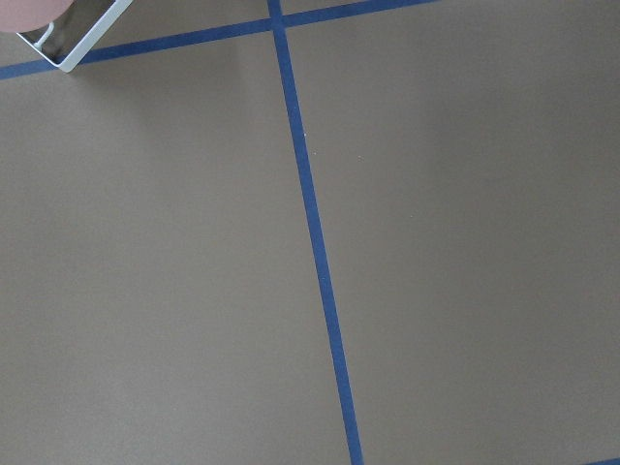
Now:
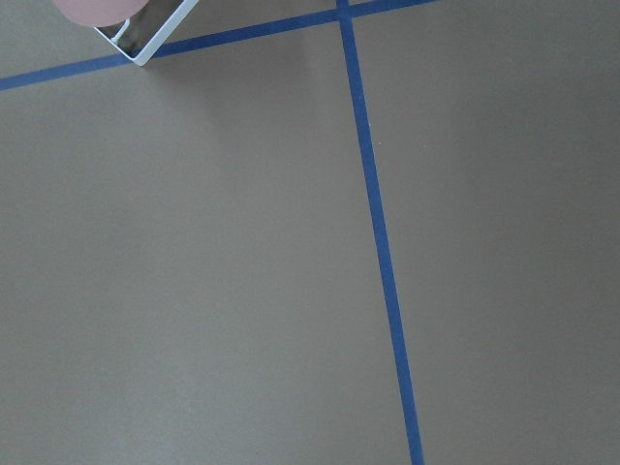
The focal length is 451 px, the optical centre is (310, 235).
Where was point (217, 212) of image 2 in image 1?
[151, 223]
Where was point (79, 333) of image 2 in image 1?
[8, 352]
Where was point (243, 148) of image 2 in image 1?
[177, 158]
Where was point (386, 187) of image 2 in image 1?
[322, 196]
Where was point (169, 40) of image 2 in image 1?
[96, 46]
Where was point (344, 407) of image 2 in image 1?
[285, 414]
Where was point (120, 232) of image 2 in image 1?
[49, 245]
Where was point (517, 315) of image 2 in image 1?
[449, 318]
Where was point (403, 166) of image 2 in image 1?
[338, 175]
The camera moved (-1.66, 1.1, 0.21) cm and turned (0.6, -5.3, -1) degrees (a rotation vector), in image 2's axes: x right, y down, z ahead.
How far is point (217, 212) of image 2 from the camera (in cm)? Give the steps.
In image 1: (151, 223)
Lens distortion: small
With the camera's turn undone = (151, 223) rotated by (-0.6, 5.3, 1) degrees = (197, 226)
Parallax in x = 197 − 217 = -20 px
Pixels from centre = 197 − 310 = -113 px
Depth = (focal length × move right − pixels from centre × move ahead) / parallax = (451 × (-1.66) − (-113) × 0.21) / (-20) = (-748.66 − (-23.73)) / (-20) = -724.93 / (-20) = 36.2 cm
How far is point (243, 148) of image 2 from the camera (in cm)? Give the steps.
In image 1: (177, 158)
Lens distortion: small
With the camera's turn undone = (177, 158) rotated by (-0.6, 5.3, 1) degrees = (223, 163)
Parallax in x = 223 − 243 = -20 px
Pixels from centre = 223 − 310 = -87 px
Depth = (focal length × move right − pixels from centre × move ahead) / parallax = (451 × (-1.66) − (-87) × 0.21) / (-20) = (-748.66 − (-18.27)) / (-20) = -730.39 / (-20) = 36.5 cm
